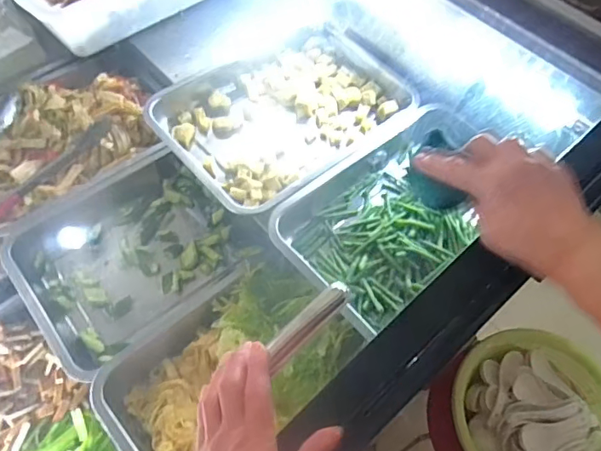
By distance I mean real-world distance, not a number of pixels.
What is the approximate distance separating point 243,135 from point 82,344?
0.370 metres

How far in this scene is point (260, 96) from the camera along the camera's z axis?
796 millimetres

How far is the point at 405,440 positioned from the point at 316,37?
98.3 cm

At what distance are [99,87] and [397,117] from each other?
1.585ft

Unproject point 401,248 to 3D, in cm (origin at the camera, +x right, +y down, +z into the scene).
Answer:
(12.7, 2.8, 63.8)

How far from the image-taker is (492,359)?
873mm

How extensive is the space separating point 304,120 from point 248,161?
11.3cm

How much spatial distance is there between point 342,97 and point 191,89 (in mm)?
234

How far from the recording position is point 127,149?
0.810 meters

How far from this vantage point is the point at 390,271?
631 mm

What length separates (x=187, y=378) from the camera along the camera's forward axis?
2.061ft

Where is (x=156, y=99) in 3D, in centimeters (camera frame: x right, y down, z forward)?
(-20.5, -17.8, 71.9)

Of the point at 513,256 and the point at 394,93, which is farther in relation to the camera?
the point at 394,93

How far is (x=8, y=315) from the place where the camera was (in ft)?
2.493

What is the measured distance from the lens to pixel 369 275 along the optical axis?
2.066 feet

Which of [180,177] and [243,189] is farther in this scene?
[180,177]

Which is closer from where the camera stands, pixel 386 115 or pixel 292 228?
pixel 292 228

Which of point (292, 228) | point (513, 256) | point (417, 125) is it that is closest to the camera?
point (513, 256)

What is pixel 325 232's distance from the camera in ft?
2.212

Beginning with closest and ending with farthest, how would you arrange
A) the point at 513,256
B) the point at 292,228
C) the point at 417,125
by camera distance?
the point at 513,256 < the point at 292,228 < the point at 417,125

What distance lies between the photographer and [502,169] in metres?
0.403

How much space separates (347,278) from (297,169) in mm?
176

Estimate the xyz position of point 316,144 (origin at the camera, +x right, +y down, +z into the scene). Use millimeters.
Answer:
(24, -123, 764)
